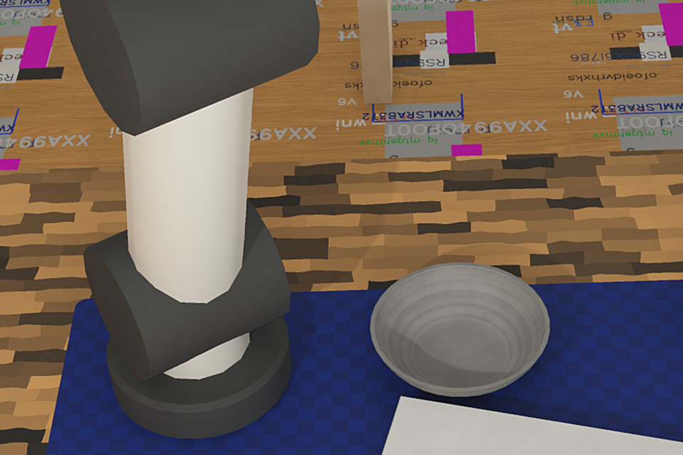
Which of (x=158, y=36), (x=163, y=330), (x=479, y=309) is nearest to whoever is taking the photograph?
(x=158, y=36)

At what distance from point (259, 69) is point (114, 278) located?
235mm

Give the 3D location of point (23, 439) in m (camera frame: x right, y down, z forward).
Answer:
(-0.221, 0.147, 1.090)

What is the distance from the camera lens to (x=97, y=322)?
116.9 centimetres

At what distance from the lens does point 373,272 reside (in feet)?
3.907

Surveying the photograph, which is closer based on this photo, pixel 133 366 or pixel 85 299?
pixel 133 366

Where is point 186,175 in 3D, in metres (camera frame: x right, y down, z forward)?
(-0.089, -0.030, 0.898)

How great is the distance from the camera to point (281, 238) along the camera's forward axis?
1226mm

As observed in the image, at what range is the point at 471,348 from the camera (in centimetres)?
112.1

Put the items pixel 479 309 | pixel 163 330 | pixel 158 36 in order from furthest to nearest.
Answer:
pixel 479 309 → pixel 163 330 → pixel 158 36

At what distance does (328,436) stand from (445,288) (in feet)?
0.488

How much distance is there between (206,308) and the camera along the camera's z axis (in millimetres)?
1021

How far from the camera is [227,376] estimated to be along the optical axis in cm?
107.4

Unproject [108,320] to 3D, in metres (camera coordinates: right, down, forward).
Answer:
(-0.159, 0.064, 1.074)

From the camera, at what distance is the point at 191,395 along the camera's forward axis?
1063mm

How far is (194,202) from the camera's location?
3.024 feet

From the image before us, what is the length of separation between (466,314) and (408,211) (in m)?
0.129

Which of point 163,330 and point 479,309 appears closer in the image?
point 163,330

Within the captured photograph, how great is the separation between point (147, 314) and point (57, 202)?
0.300 meters

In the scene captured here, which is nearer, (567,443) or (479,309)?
(567,443)

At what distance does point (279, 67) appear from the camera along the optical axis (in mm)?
836

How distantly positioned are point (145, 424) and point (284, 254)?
196 millimetres

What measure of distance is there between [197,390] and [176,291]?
0.311 feet
